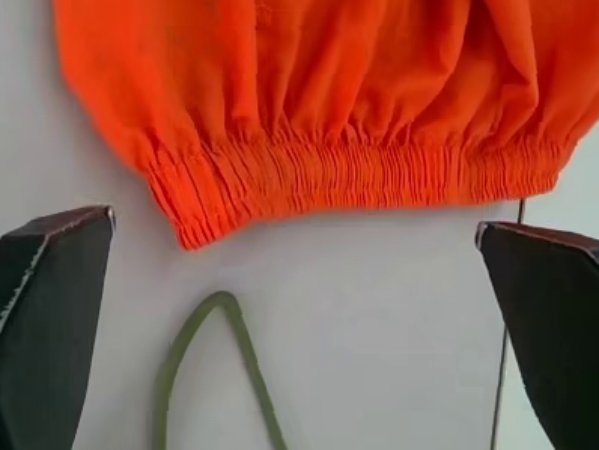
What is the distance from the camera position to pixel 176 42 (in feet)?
0.53

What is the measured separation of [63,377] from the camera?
7.4cm

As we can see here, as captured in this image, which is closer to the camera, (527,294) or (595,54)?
(527,294)

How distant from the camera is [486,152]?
0.23 m

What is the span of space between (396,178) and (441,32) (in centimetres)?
5.2

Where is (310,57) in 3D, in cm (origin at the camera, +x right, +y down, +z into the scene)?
(0.3, -5.2, 18.1)

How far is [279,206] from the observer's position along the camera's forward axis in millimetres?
180

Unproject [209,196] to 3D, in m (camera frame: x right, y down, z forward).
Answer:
(-0.025, -0.008, 0.165)

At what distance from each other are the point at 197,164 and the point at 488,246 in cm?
8.6

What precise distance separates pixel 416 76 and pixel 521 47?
42mm

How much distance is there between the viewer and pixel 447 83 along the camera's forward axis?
210 millimetres

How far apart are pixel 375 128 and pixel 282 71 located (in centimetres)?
3.9

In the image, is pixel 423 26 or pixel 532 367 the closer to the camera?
pixel 532 367

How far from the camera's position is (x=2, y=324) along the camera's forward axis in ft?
0.20

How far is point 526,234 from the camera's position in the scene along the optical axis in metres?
0.09

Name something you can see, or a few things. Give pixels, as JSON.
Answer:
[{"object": "wire hanger", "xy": [253, 372]}]

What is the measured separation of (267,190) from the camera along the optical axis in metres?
0.18

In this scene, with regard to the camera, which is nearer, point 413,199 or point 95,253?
point 95,253
